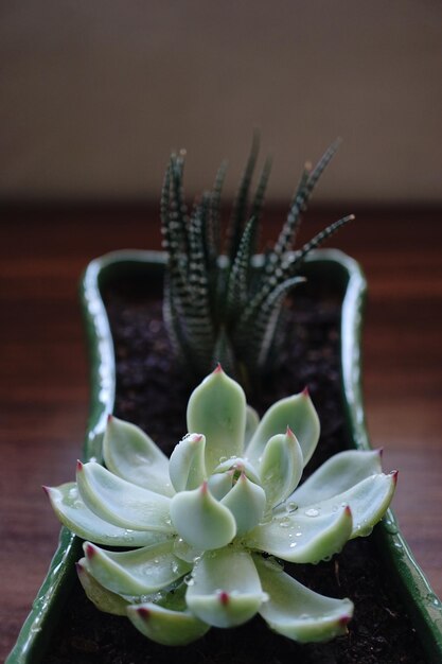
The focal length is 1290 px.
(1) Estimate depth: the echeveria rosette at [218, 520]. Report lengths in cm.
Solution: Around 28.6cm.
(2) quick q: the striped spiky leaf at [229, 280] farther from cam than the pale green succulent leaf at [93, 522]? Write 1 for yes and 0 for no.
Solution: 1
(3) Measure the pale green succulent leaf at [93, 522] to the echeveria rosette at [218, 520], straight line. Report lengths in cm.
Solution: About 3.9cm.
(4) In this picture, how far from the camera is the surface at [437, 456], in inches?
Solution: Approximately 16.0in.
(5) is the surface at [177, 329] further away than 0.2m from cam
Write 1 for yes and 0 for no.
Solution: 1
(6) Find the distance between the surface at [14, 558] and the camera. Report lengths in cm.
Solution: The surface at [14, 558] sits about 36.5cm away.
